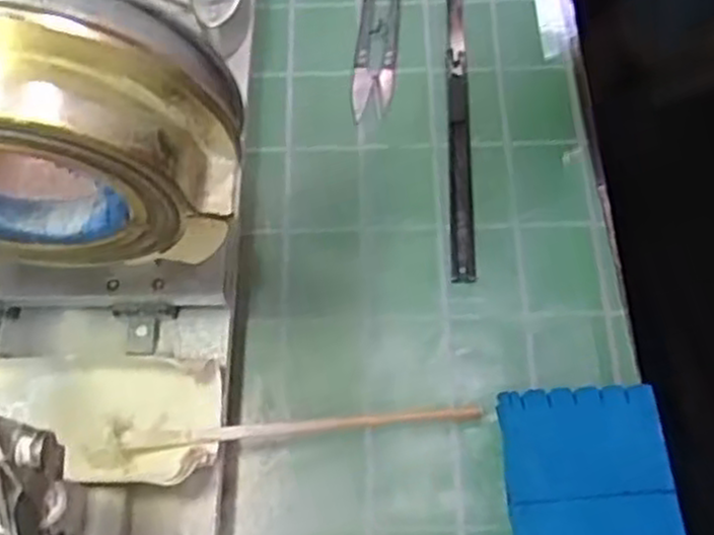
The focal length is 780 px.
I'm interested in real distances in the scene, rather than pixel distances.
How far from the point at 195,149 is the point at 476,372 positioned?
177mm

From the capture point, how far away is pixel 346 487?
34.1 cm

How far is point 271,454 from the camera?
0.345m

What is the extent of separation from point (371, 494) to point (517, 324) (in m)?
0.103

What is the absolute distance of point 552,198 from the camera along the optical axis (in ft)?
1.282

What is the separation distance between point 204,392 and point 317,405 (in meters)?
0.052

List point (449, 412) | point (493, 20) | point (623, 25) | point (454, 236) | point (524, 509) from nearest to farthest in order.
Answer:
point (524, 509) < point (449, 412) < point (454, 236) < point (493, 20) < point (623, 25)

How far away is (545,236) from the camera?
1.259 ft

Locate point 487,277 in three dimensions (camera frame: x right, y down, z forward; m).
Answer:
(0.063, 0.005, 0.376)

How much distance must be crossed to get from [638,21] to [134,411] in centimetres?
60.1

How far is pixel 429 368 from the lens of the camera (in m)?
0.359

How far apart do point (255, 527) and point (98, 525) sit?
0.209 ft

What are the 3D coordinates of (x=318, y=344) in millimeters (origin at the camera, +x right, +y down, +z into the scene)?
(-18, 36, 365)

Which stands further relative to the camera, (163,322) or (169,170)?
(163,322)

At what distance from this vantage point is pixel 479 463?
0.341 m

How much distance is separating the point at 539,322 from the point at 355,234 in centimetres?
9.8

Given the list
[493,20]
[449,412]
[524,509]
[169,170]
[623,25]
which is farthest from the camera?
[623,25]

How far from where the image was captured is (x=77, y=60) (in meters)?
0.204

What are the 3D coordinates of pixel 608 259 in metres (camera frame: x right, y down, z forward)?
(0.123, -0.004, 0.378)

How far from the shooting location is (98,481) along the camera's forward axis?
320 mm

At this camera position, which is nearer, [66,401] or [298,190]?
[66,401]

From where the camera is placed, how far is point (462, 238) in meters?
0.384

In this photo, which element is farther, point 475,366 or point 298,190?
point 298,190
